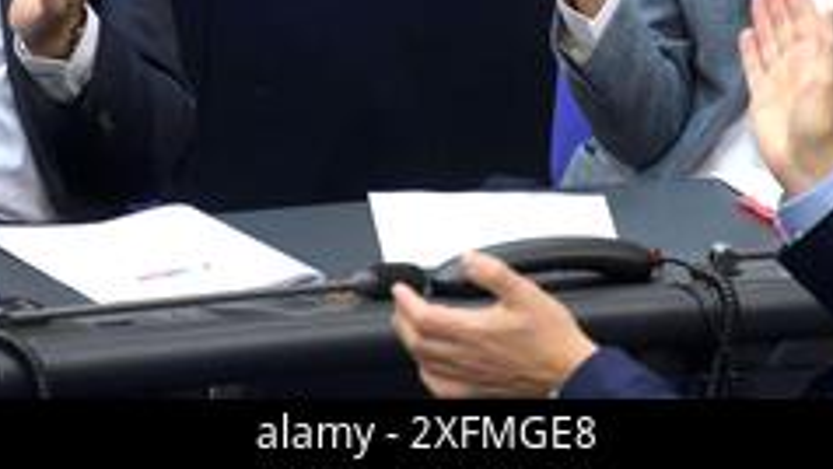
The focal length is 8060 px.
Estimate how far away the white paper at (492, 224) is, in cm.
840.6
